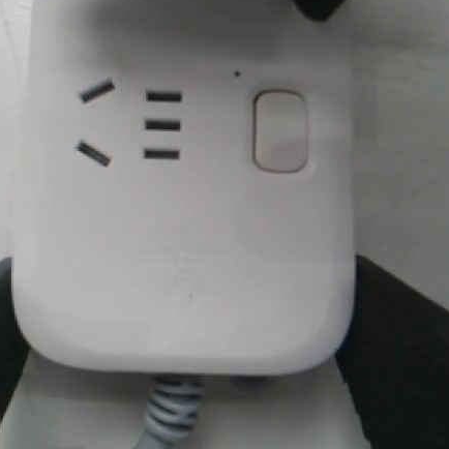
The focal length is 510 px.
Prompt: Turn the image a quarter turn anticlockwise: which of the power strip near x=183, y=216 or the switch near x=279, y=110 is then nearer the left-hand edge?
Response: the switch

Prompt: If the switch near x=279, y=110 were exchanged with the power strip near x=183, y=216, would the switch near x=279, y=110 have to travel leftward in the camera's view?
Response: yes

Prompt: If the picture were rotated 90 degrees to the right, would the power strip near x=183, y=216 sit below or above the switch near x=279, y=110?
Response: above

